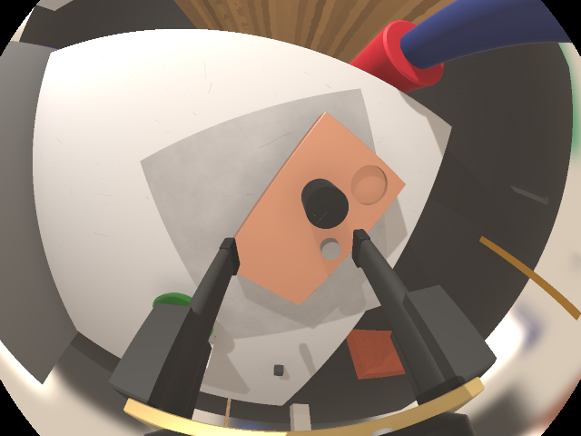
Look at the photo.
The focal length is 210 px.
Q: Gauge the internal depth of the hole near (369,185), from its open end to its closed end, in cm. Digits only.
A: 0.5
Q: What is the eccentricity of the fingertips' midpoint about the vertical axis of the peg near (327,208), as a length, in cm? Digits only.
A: 3.6
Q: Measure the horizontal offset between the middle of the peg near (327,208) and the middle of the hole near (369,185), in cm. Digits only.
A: 5.3
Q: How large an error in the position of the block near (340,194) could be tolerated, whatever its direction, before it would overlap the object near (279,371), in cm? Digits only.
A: 21.9
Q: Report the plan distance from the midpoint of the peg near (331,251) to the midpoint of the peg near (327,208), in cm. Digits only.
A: 5.6
